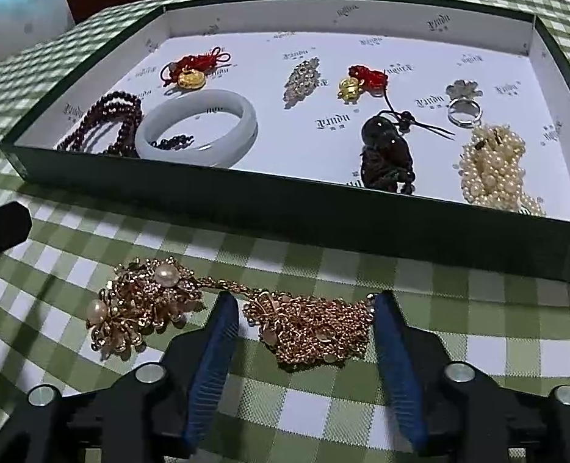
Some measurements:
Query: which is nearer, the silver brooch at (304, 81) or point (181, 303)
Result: point (181, 303)
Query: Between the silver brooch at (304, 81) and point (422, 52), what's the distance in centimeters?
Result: 9.5
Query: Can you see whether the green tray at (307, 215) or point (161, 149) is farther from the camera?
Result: point (161, 149)
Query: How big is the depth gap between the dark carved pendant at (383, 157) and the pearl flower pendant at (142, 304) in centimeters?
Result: 2.5
